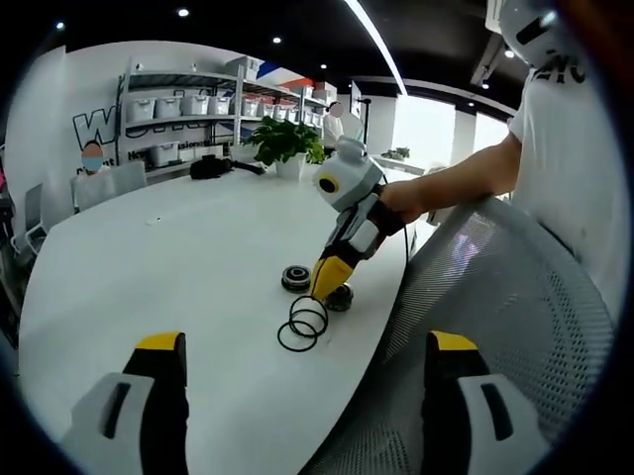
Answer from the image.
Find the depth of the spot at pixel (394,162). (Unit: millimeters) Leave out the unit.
3273

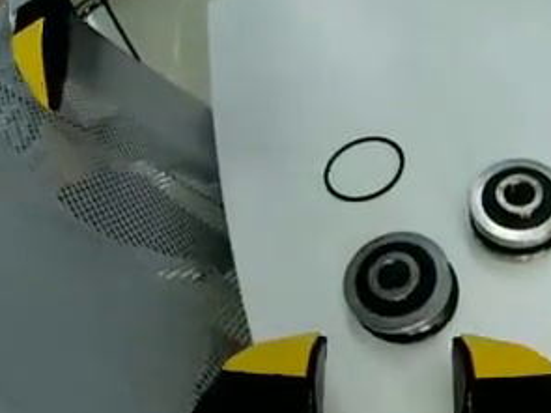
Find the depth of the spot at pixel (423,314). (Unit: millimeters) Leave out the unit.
131

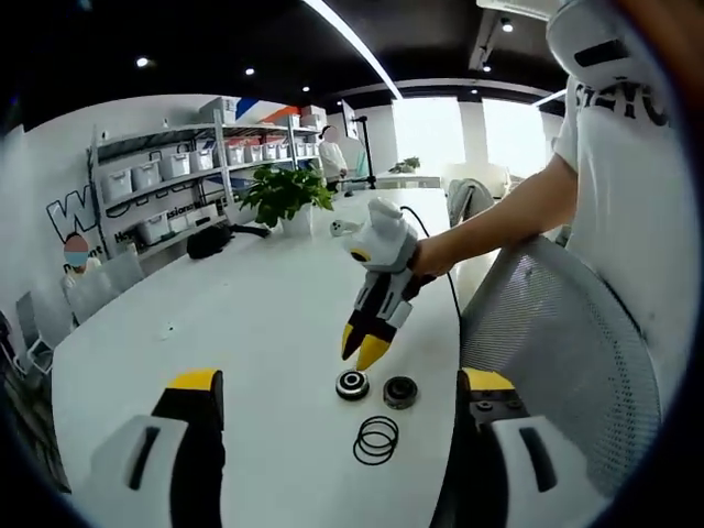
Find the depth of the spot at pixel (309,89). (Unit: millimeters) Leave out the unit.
3889

